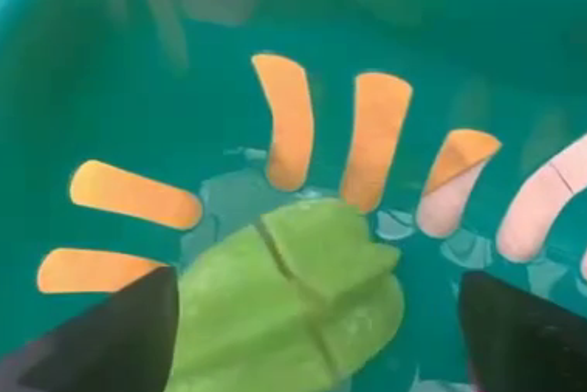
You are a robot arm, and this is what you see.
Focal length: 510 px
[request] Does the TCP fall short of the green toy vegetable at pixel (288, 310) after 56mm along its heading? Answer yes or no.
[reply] no
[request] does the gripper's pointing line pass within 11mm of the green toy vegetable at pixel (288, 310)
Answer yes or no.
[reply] no
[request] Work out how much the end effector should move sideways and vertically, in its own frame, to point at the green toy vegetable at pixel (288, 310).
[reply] left: 5mm, then down: 22mm
